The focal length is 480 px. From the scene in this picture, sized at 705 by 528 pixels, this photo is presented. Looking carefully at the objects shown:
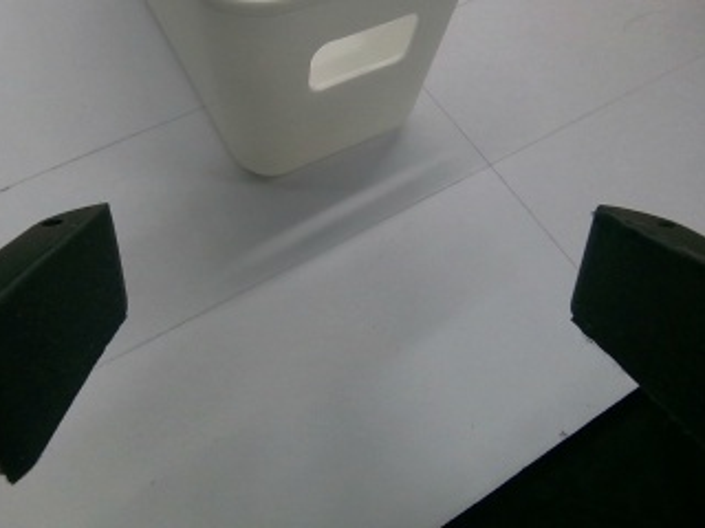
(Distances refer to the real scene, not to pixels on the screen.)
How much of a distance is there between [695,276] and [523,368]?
125 millimetres

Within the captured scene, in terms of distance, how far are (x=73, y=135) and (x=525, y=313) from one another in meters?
0.210

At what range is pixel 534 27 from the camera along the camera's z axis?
0.265 metres

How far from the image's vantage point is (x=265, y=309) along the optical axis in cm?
18.4

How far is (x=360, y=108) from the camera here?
19.0 centimetres

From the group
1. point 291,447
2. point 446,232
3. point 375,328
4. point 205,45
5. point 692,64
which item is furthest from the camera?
point 692,64

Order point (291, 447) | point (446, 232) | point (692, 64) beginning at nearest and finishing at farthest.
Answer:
1. point (291, 447)
2. point (446, 232)
3. point (692, 64)

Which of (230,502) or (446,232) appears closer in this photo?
(230,502)

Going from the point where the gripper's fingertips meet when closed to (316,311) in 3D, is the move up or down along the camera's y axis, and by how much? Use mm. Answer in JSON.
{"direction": "down", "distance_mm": 23}

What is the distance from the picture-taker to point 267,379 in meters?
0.173

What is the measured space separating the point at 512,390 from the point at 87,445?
153 mm

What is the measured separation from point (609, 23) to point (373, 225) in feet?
0.615

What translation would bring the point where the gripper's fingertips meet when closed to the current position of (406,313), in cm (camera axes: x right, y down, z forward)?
(2.4, 2.4, 8.2)

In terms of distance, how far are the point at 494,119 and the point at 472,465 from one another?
0.515ft

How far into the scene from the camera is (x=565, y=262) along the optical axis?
208 mm

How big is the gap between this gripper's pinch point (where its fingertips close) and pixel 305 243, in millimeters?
92

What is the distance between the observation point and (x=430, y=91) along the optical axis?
239 millimetres

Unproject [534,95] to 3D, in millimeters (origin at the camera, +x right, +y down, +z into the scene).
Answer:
(90, -84, 245)

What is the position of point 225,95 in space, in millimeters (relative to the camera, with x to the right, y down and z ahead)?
(-44, -58, 161)

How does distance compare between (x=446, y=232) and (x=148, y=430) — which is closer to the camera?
(x=148, y=430)

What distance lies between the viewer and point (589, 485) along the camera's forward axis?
0.171 meters

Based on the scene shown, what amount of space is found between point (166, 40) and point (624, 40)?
242 mm

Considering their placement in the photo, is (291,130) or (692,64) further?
(692,64)

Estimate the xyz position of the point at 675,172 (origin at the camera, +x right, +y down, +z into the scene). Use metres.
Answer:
(0.150, -0.043, 0.234)

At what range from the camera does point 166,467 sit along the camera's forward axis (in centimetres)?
15.7

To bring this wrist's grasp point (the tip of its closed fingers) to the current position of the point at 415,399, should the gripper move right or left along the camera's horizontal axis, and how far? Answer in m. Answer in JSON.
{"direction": "right", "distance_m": 0.026}

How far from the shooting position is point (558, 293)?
201mm
